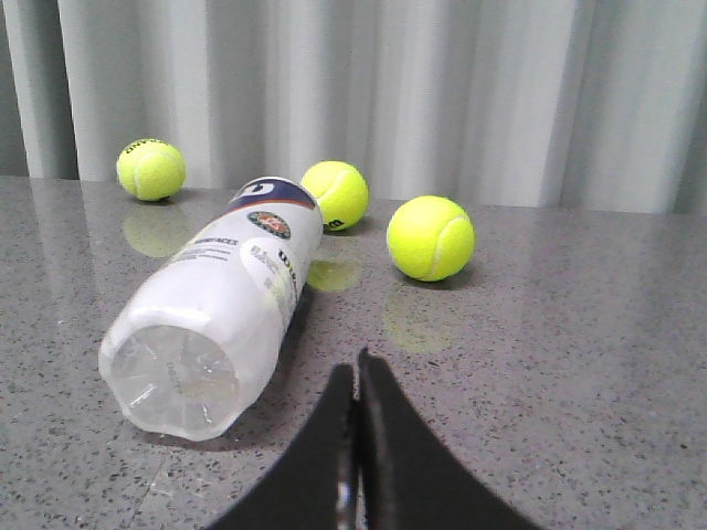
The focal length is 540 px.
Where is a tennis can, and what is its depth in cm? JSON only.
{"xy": [215, 320], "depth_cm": 22.5}
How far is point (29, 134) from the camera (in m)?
0.657
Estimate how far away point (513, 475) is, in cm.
23.4
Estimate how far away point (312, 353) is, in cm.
31.7
